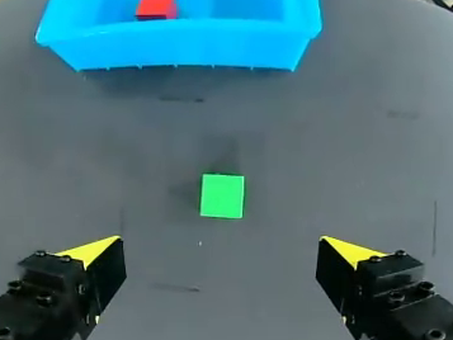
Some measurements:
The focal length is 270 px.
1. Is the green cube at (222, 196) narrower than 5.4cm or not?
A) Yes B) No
A
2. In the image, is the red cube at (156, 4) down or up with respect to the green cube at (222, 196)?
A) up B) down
A
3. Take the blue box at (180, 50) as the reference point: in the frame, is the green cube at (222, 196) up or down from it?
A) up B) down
B
